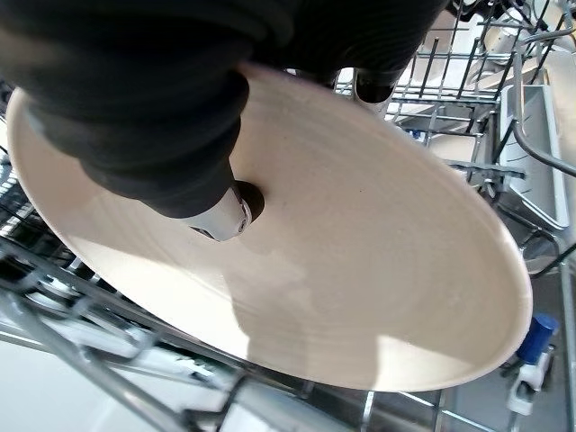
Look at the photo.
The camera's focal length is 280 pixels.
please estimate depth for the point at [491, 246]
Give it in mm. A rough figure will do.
83 millimetres
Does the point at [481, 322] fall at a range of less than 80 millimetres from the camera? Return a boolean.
false
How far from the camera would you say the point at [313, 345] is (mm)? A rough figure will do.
198 millimetres
